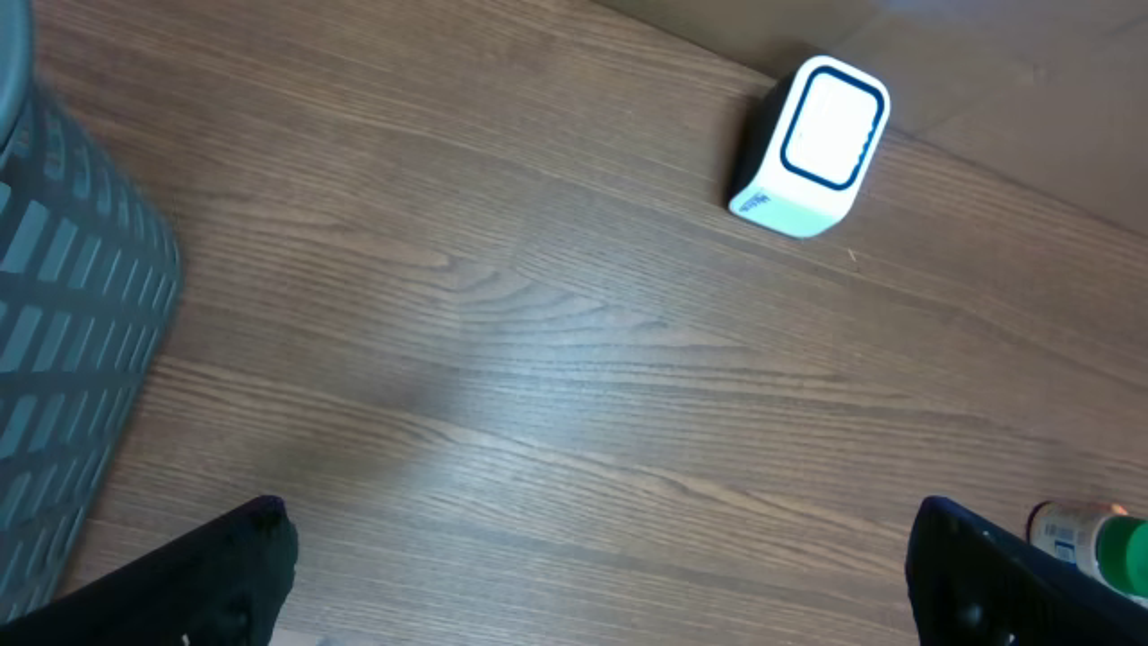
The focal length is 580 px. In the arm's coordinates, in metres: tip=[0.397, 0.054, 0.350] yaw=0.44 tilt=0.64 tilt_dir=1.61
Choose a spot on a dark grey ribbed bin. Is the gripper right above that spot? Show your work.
Dark grey ribbed bin: pixel (90, 253)
Going straight down, the gripper lands at: (440, 424)
Offset right in the image: about -0.160 m
Offset up in the image: about 0.080 m
Image right, in the arm's axes = (cos(yaw), sin(yaw)) = (cos(0.44), sin(0.44)) = (0.905, 0.426)
Image up, in the arm's axes = (-sin(yaw), cos(yaw)) = (-0.426, 0.905)
Move = offset right * image right + offset up * image up = -0.160 * (0.905, 0.426) + 0.080 * (-0.426, 0.905) = (-0.179, 0.004) m
Goal = tip + move = (0.397, 0.054) + (-0.179, 0.004) = (0.218, 0.058) m
Distance to move = sqrt((-0.179)^2 + 0.004^2) = 0.179 m
Lined up (within 0.02 m)? 0.179 >= 0.02, so no
